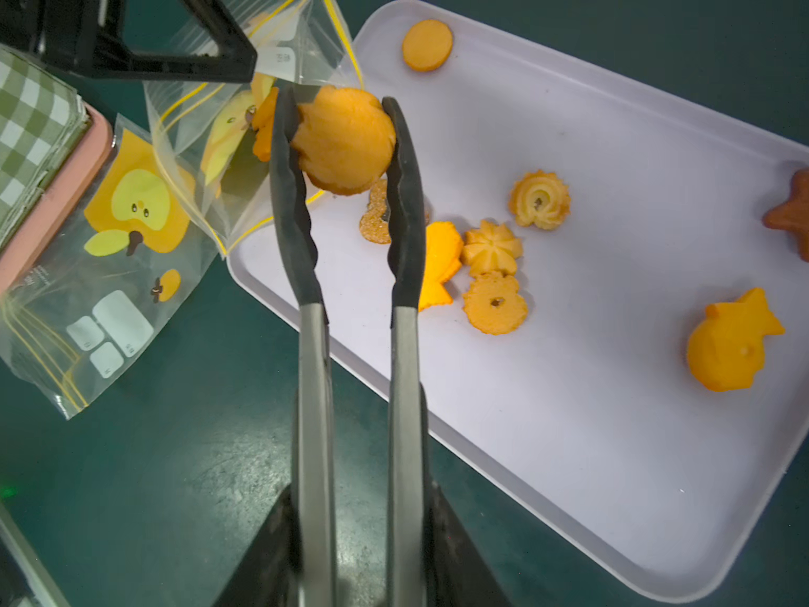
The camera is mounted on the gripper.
Operator: Depth estimate for the round orange cookie near (345, 139), please. Reply in plain English.
Robot: That's 11.5 centimetres.
Operator: The orange fish near (727, 346): how long? Reply in plain English.
Robot: Looks like 6.7 centimetres.
Operator: Give me the depth of the orange fish near (727, 346). Reply in plain English.
Robot: It's roughly 20.7 centimetres from the lens.
